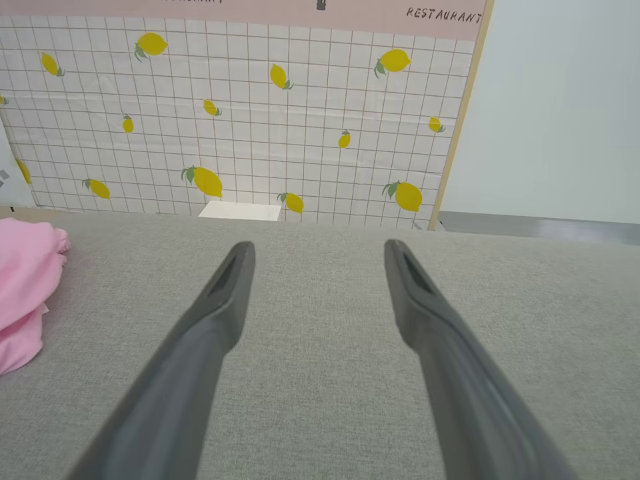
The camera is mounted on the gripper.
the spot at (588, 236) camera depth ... 1.19 meters
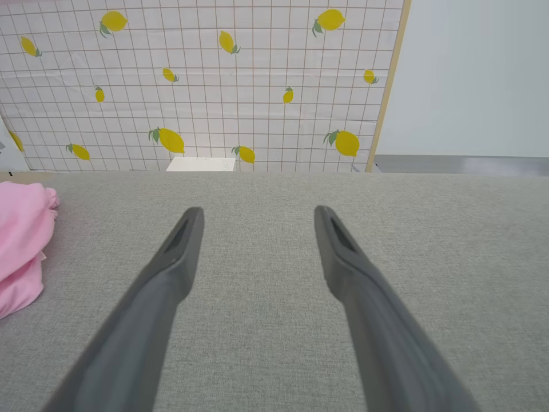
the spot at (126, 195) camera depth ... 0.38 meters
